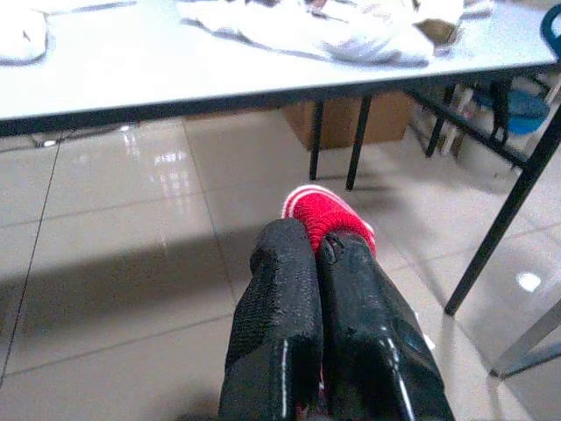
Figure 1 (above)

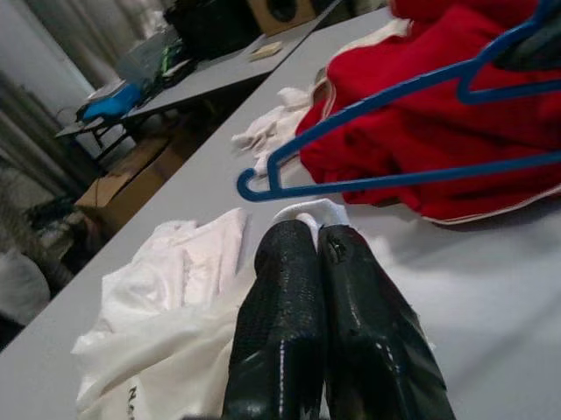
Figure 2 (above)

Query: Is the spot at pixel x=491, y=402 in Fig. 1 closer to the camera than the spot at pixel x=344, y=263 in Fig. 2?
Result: No
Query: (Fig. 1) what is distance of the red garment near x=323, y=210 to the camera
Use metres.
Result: Roughly 0.091 meters
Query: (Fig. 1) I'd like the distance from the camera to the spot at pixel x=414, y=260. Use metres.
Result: Roughly 1.131 meters
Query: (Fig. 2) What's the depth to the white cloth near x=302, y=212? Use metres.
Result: Roughly 0.106 meters
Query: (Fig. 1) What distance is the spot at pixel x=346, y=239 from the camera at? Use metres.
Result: Roughly 0.077 meters
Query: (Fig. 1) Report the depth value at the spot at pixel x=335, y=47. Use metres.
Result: Roughly 0.404 meters
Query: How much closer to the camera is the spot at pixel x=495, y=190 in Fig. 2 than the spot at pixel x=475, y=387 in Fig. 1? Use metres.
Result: 0.559 meters
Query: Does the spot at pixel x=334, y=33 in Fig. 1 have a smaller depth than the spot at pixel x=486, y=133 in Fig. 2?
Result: No
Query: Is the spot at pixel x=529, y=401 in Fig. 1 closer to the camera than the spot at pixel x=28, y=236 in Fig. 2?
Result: Yes
